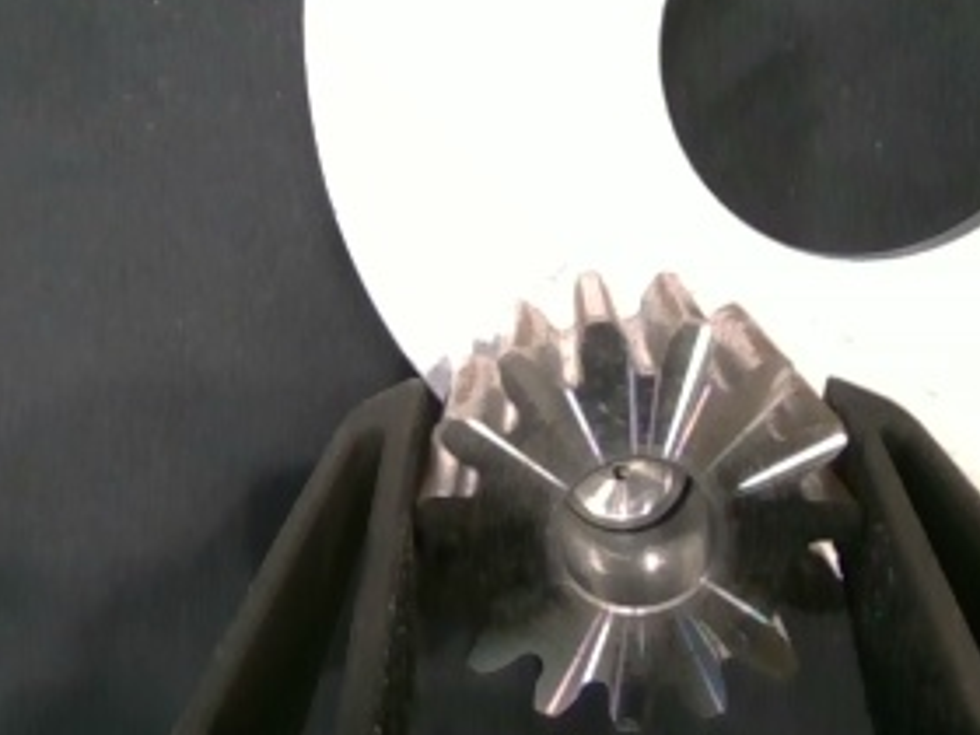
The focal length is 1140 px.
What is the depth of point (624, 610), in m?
0.105
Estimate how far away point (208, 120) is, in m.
0.150
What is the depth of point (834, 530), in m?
0.103
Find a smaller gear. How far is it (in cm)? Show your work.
Pixel: (635, 449)
Opposite edges: (436, 444), (802, 553)
Apparent size = √((802 − 436)² + (553 − 444)²) = 382 px
Actual size ≈ 3.5 cm
Distance from the camera = focal length × actual size ÷ apparent size = 1140 × 3.5 ÷ 382 = 10.4 cm
